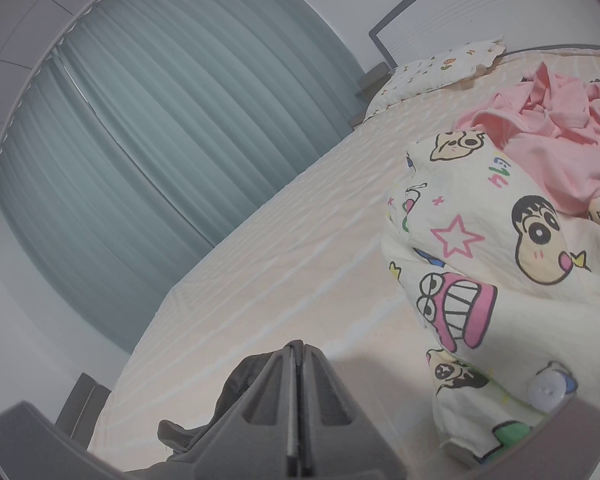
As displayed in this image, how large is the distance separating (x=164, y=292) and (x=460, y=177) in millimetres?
1830

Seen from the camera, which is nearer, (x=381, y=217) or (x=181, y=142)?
(x=381, y=217)

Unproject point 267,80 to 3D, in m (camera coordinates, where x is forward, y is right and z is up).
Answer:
(1.108, -0.206, 1.075)

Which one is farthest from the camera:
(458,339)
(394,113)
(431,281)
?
(394,113)

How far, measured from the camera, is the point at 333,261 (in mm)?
248

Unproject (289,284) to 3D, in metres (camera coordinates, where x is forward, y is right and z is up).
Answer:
(0.273, -0.015, -0.062)

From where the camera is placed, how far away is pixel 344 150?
2.436 ft

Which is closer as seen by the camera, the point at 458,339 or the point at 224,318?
the point at 458,339

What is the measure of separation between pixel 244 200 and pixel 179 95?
2.827ft

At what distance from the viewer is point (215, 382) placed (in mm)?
198

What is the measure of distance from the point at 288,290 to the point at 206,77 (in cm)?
148.1

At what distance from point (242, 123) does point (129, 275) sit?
1475 mm

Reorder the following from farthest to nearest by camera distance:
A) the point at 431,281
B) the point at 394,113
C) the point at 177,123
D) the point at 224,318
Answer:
the point at 177,123 → the point at 394,113 → the point at 224,318 → the point at 431,281

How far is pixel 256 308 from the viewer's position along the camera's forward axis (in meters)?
0.277

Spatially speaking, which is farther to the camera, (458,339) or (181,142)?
(181,142)

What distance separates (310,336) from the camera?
0.581 feet

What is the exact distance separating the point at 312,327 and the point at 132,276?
1778 mm

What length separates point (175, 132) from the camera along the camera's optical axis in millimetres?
1074

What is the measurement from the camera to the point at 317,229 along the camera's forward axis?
0.349 m

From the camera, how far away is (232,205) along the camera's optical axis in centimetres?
131.5

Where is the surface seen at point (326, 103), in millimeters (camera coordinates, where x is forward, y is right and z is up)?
(1268, 197, 984)

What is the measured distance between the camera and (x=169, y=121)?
103.9cm

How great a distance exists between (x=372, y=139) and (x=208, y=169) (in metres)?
1.050
